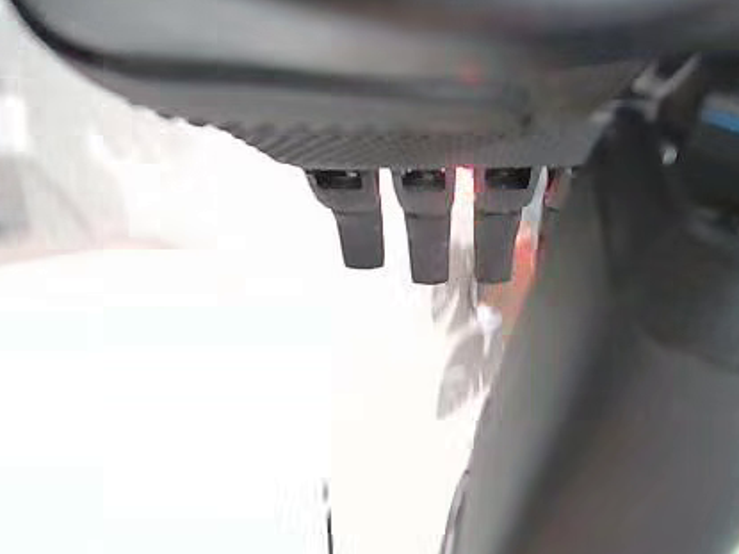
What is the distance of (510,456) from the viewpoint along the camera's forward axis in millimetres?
77

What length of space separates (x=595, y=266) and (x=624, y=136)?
1.5 cm

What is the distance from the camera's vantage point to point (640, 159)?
2.14 inches

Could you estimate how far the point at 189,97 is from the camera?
0.066 meters

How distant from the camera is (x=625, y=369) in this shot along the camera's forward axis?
57 mm

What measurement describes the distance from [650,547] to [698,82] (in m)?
0.059

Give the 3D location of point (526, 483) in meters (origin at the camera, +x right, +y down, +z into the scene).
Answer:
(0.022, 0.030, 0.073)

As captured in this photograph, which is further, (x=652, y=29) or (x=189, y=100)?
(x=189, y=100)

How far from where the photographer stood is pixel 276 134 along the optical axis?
78mm

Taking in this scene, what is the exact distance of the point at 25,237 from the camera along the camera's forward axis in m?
0.247

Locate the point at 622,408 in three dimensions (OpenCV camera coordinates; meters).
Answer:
(0.030, 0.016, 0.059)

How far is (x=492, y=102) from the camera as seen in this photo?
6.0 centimetres

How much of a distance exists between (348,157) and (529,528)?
6.4 cm

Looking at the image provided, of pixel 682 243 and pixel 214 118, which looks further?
pixel 214 118

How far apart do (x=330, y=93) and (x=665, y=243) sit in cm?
3.9

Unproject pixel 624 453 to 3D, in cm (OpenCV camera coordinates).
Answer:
(3.1, 2.2, 6.0)

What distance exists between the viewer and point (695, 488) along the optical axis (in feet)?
0.191

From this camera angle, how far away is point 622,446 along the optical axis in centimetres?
6.0

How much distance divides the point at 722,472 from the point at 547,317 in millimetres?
28

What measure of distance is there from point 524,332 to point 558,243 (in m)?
0.016
